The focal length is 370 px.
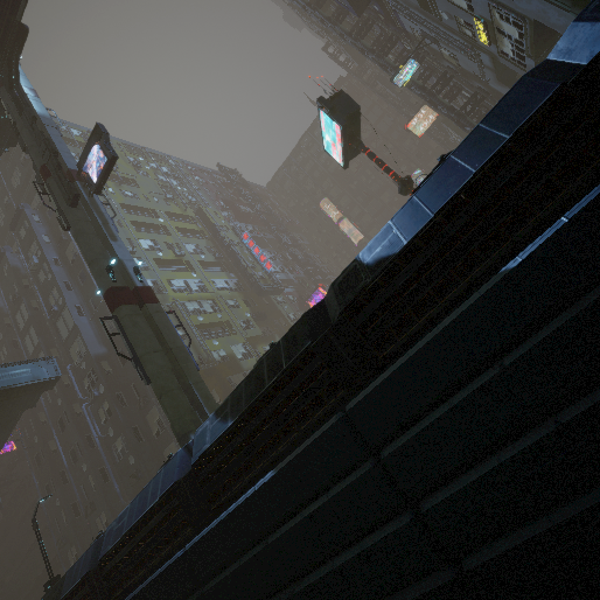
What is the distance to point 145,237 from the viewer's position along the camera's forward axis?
1583 inches

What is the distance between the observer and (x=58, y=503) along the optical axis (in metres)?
33.5

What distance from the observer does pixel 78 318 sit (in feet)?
104

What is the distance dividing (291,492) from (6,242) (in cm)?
4914

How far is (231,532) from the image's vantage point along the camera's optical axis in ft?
28.2

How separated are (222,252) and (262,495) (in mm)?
42845

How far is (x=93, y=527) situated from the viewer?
100 ft

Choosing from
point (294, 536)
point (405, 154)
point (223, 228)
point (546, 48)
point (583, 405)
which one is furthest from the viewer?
point (405, 154)

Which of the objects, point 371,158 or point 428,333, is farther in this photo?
point 371,158

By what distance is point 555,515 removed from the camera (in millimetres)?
5326

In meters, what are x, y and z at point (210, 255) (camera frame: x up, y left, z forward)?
(5.78, 11.16, 46.31)

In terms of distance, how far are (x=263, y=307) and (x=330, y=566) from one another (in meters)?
38.8

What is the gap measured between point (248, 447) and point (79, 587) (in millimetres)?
9802

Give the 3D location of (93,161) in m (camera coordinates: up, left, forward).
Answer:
(7.34, 10.85, 19.17)

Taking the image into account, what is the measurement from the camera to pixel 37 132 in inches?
775

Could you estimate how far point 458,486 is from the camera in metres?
5.97

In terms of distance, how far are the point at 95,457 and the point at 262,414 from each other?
96.3 ft

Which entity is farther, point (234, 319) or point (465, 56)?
point (234, 319)

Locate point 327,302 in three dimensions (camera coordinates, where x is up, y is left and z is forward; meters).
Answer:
(-0.03, -0.61, 8.35)

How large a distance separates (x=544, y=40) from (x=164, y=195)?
44531mm

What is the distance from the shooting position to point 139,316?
16168mm

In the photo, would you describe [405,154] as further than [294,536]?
Yes

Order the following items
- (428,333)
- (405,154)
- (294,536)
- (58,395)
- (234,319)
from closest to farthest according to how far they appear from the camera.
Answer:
1. (428,333)
2. (294,536)
3. (58,395)
4. (234,319)
5. (405,154)
